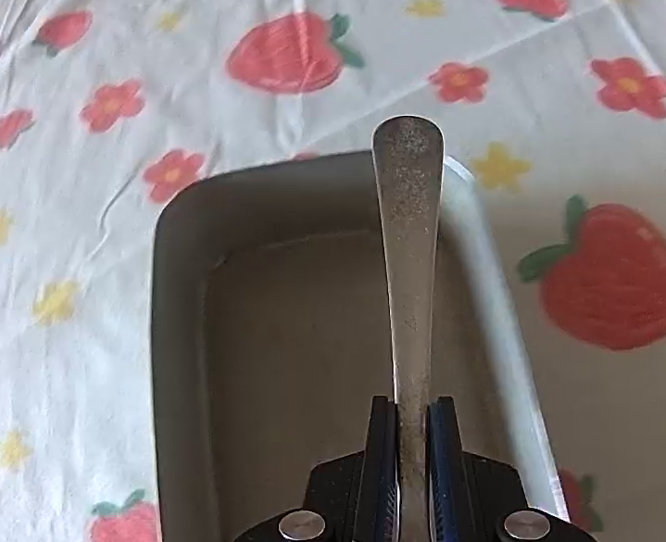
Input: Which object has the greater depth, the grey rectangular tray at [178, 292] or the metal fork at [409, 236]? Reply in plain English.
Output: Looks like the grey rectangular tray.
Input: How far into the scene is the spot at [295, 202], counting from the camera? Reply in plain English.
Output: It's 23.8 cm away.
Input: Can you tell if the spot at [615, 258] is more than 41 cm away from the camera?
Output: No.
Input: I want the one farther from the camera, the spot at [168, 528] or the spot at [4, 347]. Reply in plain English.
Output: I think the spot at [4, 347].
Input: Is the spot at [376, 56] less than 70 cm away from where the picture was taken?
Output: Yes.
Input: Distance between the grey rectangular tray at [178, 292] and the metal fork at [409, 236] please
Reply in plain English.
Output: I'd say 11.6 cm.
